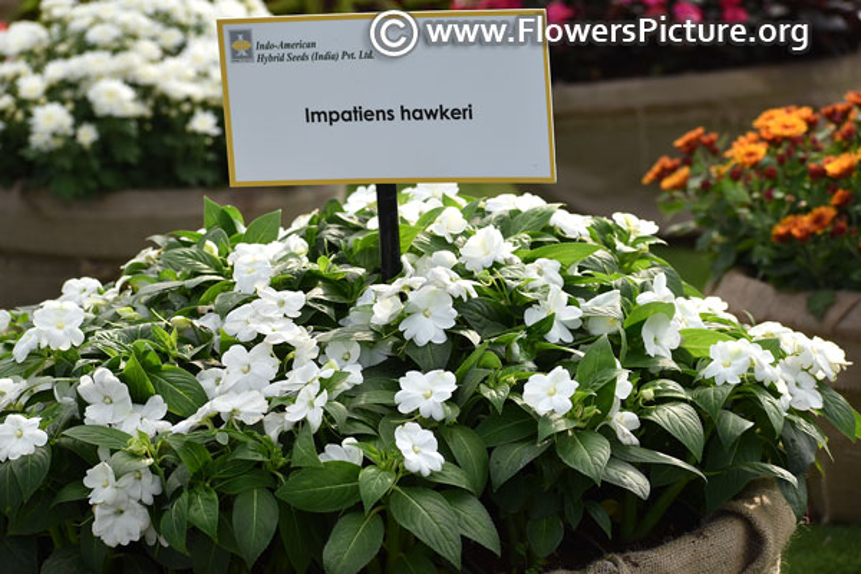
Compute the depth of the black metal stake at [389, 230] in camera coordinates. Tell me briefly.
1.59 metres, roughly.
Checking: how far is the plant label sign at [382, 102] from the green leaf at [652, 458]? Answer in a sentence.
It comes to 0.42 metres.
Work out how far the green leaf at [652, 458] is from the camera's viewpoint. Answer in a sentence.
That's 1.43 metres.
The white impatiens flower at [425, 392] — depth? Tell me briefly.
Around 1.44 metres.
